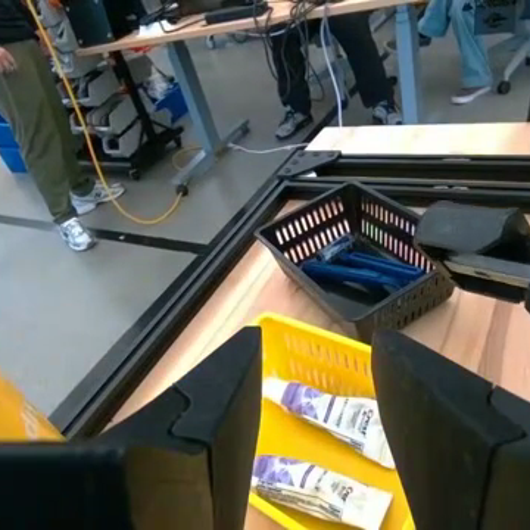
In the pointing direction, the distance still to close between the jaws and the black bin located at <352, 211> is 35.8 cm.
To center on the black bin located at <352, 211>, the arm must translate right.
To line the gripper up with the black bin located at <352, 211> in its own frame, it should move 6.2 cm to the right and 4.9 cm down.
